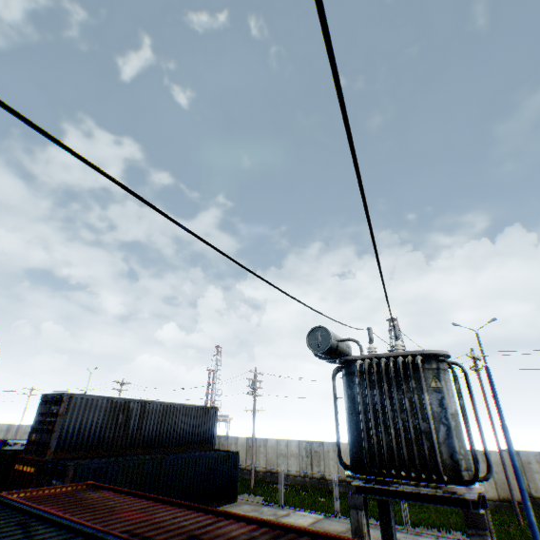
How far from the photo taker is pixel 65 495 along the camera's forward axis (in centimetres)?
793

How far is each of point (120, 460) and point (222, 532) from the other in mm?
11891

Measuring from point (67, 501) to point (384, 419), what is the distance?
817 cm

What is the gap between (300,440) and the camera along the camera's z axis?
94.0 ft

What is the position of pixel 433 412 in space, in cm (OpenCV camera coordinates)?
(372, 328, 706)

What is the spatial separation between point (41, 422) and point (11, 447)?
14219mm

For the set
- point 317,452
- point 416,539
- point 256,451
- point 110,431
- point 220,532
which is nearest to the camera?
point 220,532

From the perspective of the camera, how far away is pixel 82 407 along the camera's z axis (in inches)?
632

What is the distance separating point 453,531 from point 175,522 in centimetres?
1833

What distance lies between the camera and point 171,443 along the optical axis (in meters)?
20.2

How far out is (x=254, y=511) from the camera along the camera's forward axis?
18.3 metres

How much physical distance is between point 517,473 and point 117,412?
20.5m

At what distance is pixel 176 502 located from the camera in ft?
24.4

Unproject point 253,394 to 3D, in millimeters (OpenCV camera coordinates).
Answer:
(-1567, 11379, 27473)

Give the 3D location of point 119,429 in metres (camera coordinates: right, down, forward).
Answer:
(-8.89, 9.43, 17.48)

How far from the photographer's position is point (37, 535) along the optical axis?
5.16 metres

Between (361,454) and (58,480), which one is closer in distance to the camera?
(361,454)

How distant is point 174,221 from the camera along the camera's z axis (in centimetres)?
199

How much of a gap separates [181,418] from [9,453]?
375 inches

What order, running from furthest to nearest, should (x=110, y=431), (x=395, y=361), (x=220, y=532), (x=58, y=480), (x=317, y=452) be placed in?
(x=317, y=452) → (x=110, y=431) → (x=58, y=480) → (x=395, y=361) → (x=220, y=532)

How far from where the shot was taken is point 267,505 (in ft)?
65.5

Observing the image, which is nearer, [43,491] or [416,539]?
[43,491]

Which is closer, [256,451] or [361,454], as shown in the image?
[361,454]
